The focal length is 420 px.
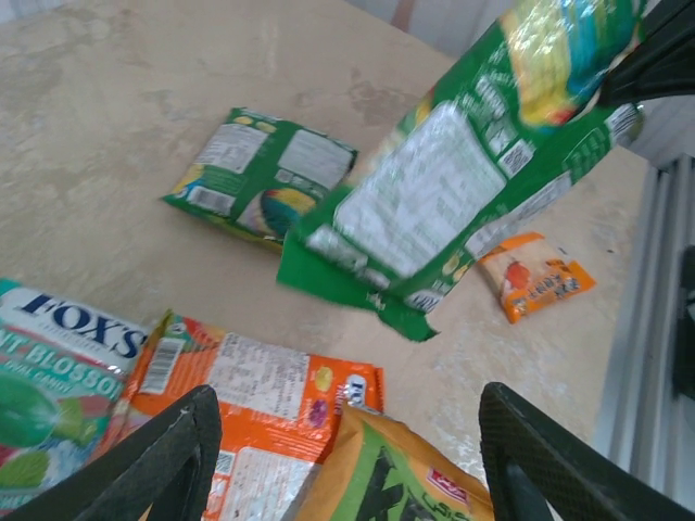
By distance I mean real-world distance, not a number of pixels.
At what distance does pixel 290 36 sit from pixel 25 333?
482 millimetres

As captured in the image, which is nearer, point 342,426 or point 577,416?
point 342,426

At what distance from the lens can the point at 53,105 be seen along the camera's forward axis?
404 millimetres

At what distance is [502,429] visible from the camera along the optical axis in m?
0.082

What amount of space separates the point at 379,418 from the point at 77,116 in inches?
15.34

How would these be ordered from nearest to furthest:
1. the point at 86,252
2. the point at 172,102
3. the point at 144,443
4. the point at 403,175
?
the point at 144,443 → the point at 403,175 → the point at 86,252 → the point at 172,102

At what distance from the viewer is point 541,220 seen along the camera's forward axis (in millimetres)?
456

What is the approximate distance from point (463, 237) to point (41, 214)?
329mm

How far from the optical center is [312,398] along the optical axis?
27.1 cm

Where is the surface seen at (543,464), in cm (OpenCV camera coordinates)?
(3.2, 3.3, 6.7)

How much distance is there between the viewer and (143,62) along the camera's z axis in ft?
1.540

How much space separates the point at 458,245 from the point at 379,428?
132 millimetres

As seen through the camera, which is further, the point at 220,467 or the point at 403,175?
the point at 220,467

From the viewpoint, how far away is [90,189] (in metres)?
0.357

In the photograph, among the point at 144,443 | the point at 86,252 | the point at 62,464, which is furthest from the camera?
the point at 86,252

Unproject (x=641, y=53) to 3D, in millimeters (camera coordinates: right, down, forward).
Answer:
(113, -78, 159)

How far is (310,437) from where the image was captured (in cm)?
25.8

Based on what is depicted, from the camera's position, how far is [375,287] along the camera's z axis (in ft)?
0.600

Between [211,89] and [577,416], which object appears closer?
[577,416]

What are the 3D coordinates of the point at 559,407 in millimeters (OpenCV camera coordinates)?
(171, 119, 332)

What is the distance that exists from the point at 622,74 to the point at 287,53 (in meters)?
0.458

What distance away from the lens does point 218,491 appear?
231 mm
